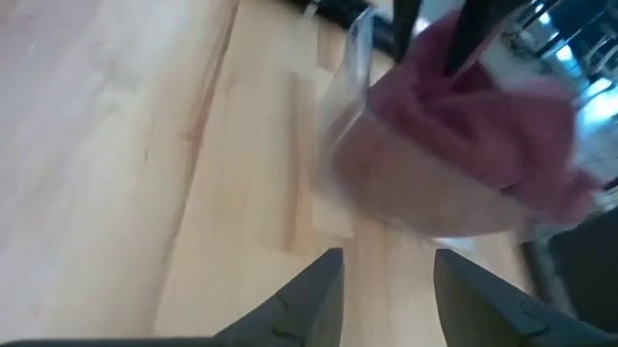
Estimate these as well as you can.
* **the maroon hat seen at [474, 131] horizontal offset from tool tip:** 74 mm to the right
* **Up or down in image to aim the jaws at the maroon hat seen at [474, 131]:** Up
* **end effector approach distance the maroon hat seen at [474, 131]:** 172 mm
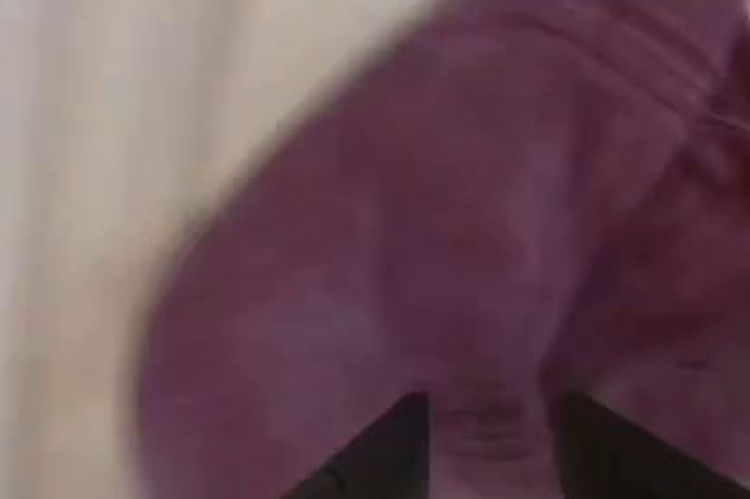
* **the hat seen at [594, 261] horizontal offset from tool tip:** 29 mm to the right
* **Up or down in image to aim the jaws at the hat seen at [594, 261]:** Up
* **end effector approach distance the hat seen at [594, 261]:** 53 mm
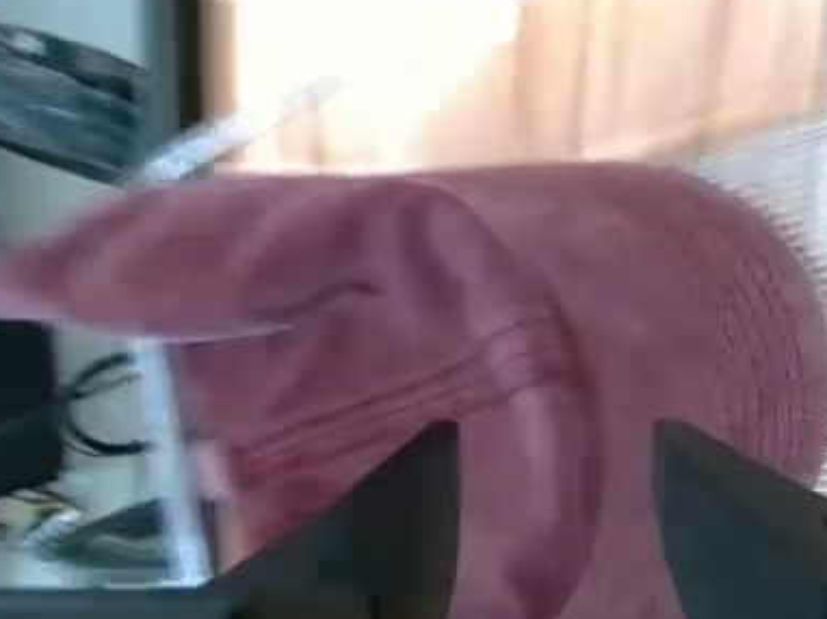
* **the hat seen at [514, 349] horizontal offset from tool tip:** 7 mm to the left
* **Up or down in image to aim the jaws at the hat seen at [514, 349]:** Up
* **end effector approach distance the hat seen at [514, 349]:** 7 mm
